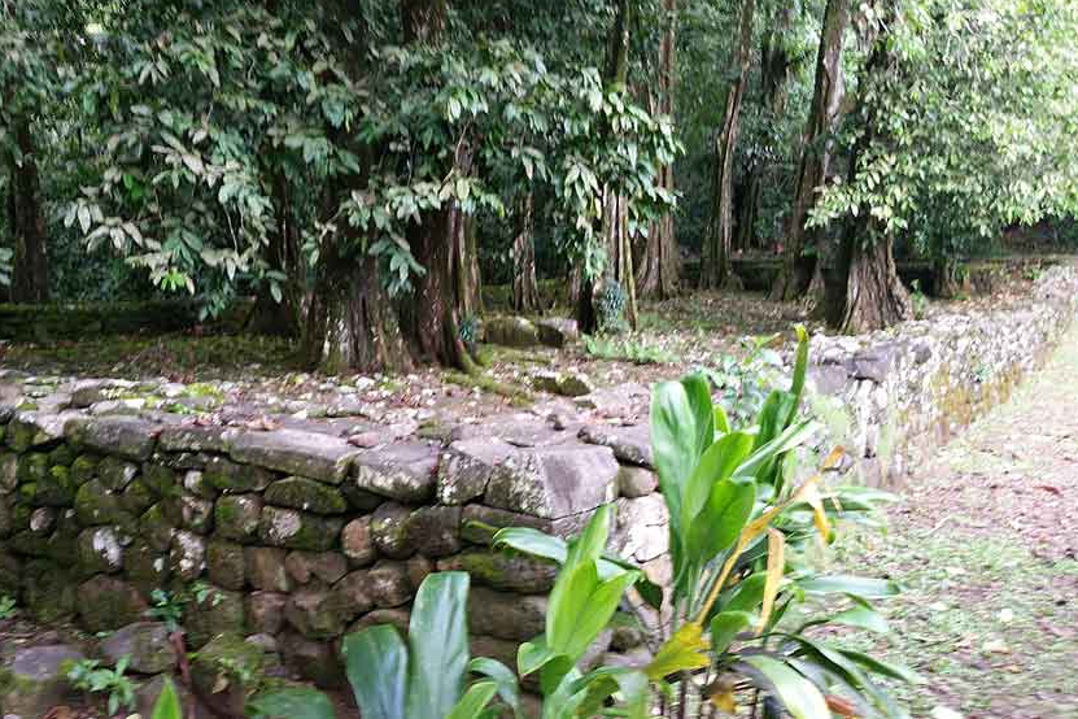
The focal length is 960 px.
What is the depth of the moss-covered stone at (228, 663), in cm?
318.4
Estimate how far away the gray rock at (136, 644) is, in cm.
337.7
